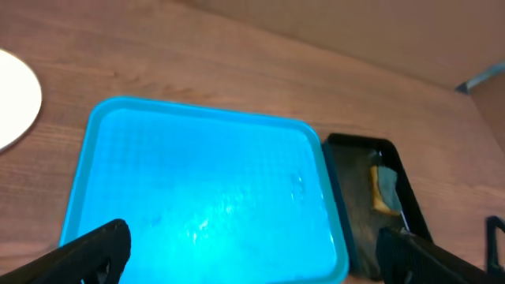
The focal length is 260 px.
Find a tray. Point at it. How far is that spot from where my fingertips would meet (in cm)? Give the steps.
Where the fingertips would meet: pixel (251, 233), depth ≈ 9.5 cm
Tray: pixel (209, 174), depth ≈ 41.5 cm
Ahead = object depth - fingertip depth = 41.5 - 9.5 = 32.0 cm
Right of the fingertips ≈ -7.1 cm
Down from the fingertips ≈ 1.8 cm
Total distance = sqrt(ahead^2 + right^2 + down^2) = sqrt(32.0^2 + (-7.1)^2 + 1.8^2) = 32.8 cm
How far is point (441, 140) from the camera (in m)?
0.730
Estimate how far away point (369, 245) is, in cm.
46.2
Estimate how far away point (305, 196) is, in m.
0.462
